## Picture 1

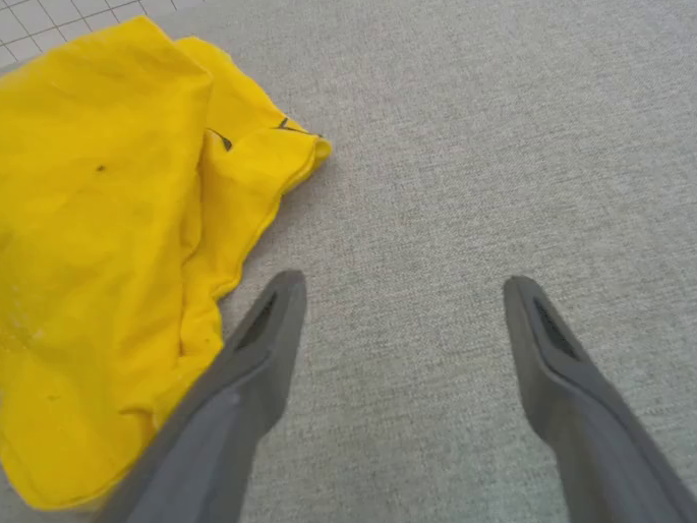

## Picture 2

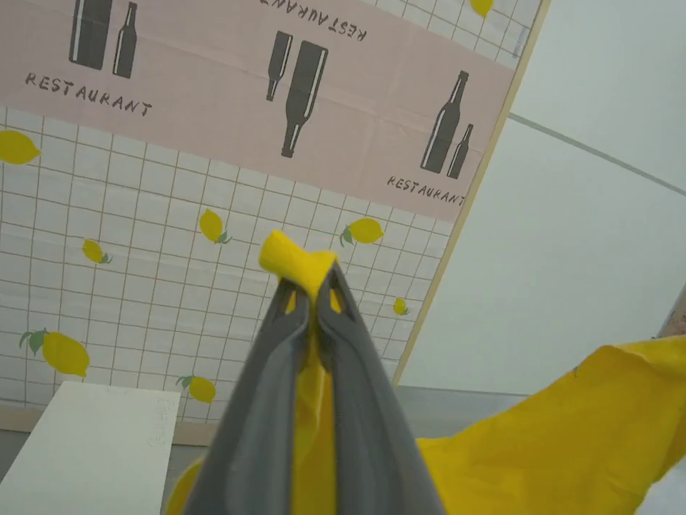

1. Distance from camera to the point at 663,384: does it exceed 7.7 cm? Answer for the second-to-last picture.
Yes
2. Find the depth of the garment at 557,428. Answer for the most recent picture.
The image puts the garment at 557,428 at a depth of 28.8 cm.
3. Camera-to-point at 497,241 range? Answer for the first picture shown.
The camera sees the point at 497,241 at a depth of 14.7 cm.
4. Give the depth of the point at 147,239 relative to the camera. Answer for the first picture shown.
The estimated depth of the point at 147,239 from the camera is 14.7 cm.
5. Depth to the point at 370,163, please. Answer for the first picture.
The camera is separated from the point at 370,163 by 17.9 cm.
